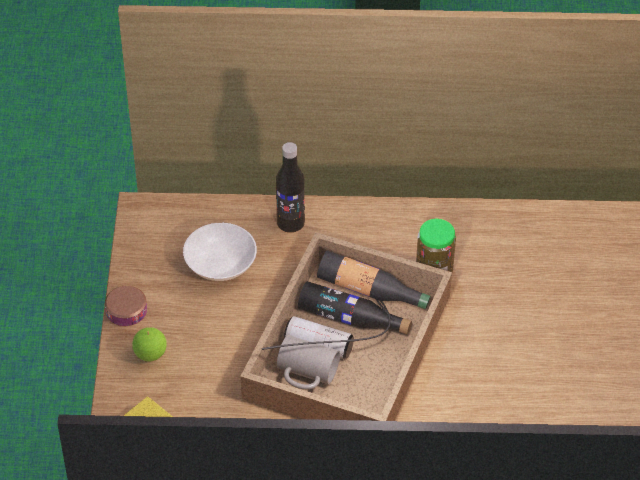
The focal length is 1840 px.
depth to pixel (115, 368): 12.1 feet
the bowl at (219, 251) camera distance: 12.8 feet
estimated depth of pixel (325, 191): 14.6 feet
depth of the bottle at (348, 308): 12.2 feet
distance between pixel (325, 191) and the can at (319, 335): 2.7 feet
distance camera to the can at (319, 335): 12.1 feet
